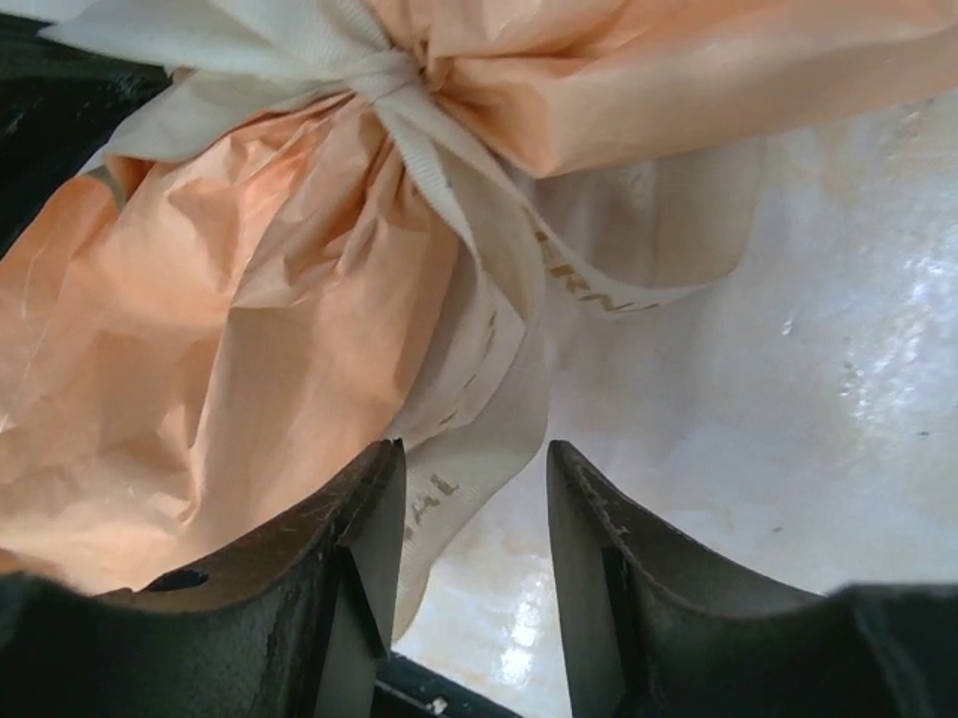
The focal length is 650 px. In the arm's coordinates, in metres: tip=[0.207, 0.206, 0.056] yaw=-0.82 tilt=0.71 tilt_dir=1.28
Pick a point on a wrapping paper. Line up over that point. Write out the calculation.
Wrapping paper: at (265, 310)
Where the gripper would land: (487, 438)
Offset right in the picture ≈ -0.041 m
Offset up in the picture ≈ 0.033 m
Picture right, in the arm's axes = (cos(yaw), sin(yaw)) = (cos(-0.82), sin(-0.82)) = (0.682, -0.731)
Picture up, in the arm's axes = (-sin(yaw), cos(yaw)) = (0.731, 0.682)
Move = offset right * picture right + offset up * picture up = -0.041 * (0.682, -0.731) + 0.033 * (0.731, 0.682) = (-0.004, 0.052) m
Target = tip + move = (0.207, 0.206) + (-0.004, 0.052) = (0.203, 0.258) m
Distance to move = sqrt((-0.004)^2 + 0.052^2) = 0.052 m
Lined up before moving (within 0.02 m)? 0.052 >= 0.02, so no
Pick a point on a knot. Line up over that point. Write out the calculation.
Knot: at (379, 74)
Where the gripper would land: (487, 438)
Offset right in the picture ≈ -0.016 m
Offset up in the picture ≈ 0.080 m
Picture right, in the arm's axes = (cos(yaw), sin(yaw)) = (cos(-0.82), sin(-0.82)) = (0.682, -0.731)
Picture up, in the arm's axes = (-sin(yaw), cos(yaw)) = (0.731, 0.682)
Move = offset right * picture right + offset up * picture up = -0.016 * (0.682, -0.731) + 0.080 * (0.731, 0.682) = (0.048, 0.066) m
Target = tip + move = (0.207, 0.206) + (0.048, 0.066) = (0.255, 0.272) m
Distance to move = sqrt(0.048^2 + 0.066^2) = 0.082 m
Lined up before moving (within 0.02 m)? 0.082 >= 0.02, so no
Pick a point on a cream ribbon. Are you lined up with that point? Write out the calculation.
Cream ribbon: at (279, 53)
Where the gripper would land: (487, 438)
Offset right in the picture ≈ -0.038 m
Offset up in the picture ≈ 0.085 m
Picture right, in the arm's axes = (cos(yaw), sin(yaw)) = (cos(-0.82), sin(-0.82)) = (0.682, -0.731)
Picture up, in the arm's axes = (-sin(yaw), cos(yaw)) = (0.731, 0.682)
Move = offset right * picture right + offset up * picture up = -0.038 * (0.682, -0.731) + 0.085 * (0.731, 0.682) = (0.036, 0.086) m
Target = tip + move = (0.207, 0.206) + (0.036, 0.086) = (0.243, 0.292) m
Distance to move = sqrt(0.036^2 + 0.086^2) = 0.093 m
Lined up (within 0.02 m)? 0.093 >= 0.02, so no
